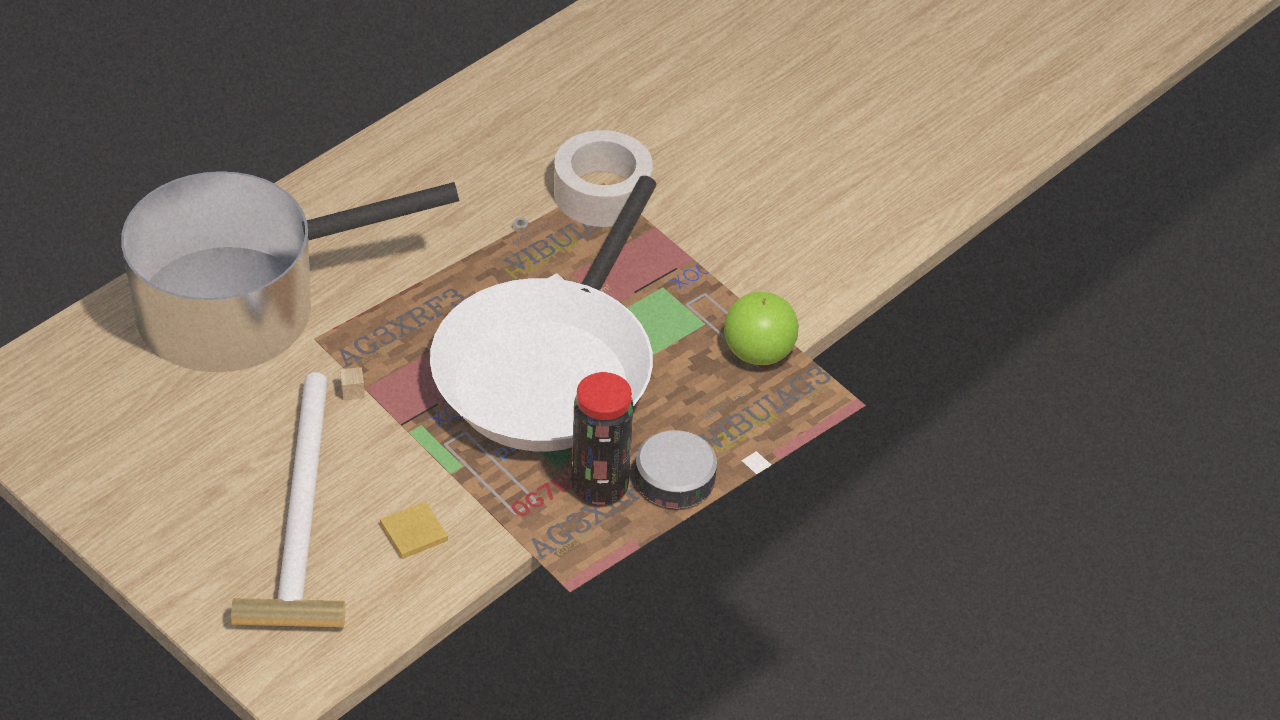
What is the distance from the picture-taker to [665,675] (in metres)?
3.36

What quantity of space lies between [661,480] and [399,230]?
49.9cm

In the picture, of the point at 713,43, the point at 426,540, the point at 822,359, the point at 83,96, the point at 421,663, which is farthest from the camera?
the point at 83,96

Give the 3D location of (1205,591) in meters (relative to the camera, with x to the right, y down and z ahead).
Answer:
(0.797, 0.326, 3.496)

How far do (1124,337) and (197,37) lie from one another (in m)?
1.64

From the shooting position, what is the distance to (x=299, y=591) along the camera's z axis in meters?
2.47

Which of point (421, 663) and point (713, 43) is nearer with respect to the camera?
point (713, 43)

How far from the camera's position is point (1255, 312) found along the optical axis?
12.737ft

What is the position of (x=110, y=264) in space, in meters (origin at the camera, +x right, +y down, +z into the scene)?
(-0.821, -0.148, 3.847)

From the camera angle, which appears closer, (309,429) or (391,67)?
(309,429)

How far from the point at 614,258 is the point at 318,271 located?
1.108 feet

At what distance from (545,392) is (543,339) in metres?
0.08

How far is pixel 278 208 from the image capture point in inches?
108.52

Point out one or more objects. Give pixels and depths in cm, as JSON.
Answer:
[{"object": "jar", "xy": [602, 438], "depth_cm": 250.8}, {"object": "can", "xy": [675, 469], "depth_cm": 258.3}]

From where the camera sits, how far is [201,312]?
262.7 centimetres

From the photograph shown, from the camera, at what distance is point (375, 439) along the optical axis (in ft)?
8.67

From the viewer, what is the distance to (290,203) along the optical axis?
2730 millimetres

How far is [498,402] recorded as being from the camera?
2678 mm
